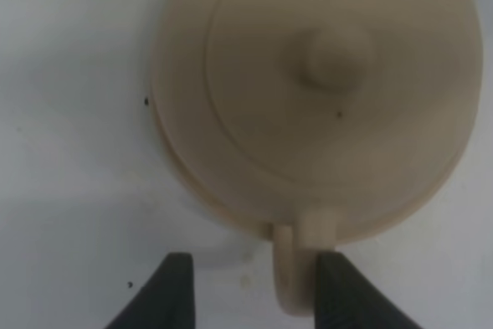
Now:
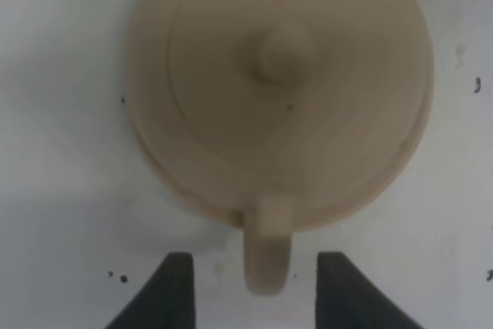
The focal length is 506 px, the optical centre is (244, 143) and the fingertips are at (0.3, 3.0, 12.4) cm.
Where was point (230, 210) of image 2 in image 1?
[261, 222]
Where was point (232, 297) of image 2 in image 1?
[257, 312]
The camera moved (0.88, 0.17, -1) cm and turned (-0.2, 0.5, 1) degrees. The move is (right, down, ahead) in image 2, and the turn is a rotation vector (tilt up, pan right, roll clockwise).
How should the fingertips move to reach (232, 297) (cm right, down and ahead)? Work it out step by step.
Same point in image 1: (257, 312)
Lens distortion: small
With the camera's turn undone = (257, 312) rotated by (0.2, -0.5, -1) degrees = (255, 310)
Parallax in x = 255 - 232 = 23 px
Pixels from centre = 255 - 244 = 11 px
Depth = (focal length × move right - pixels from centre × move ahead) / parallax = (506 × 0.88 - 11 × (-1)) / 23 = (445.28 - (-11)) / 23 = 456.28 / 23 = 19.8 cm
Right of the camera = (x - centre x) × depth / focal length = (232 - 244) × 19.8 / 506 = -0.5 cm
Down from the camera = (y - centre y) × depth / focal length = (297 - 143) × 19.8 / 506 = 6.0 cm
From the fingertips = (right, down, depth) - fingertips = (-0.5, 6.0, 19.8) - (0.3, 3.0, 12.4) = (-0.8, 3.0, 7.4) cm
Would closing now pinch that exact spot? no
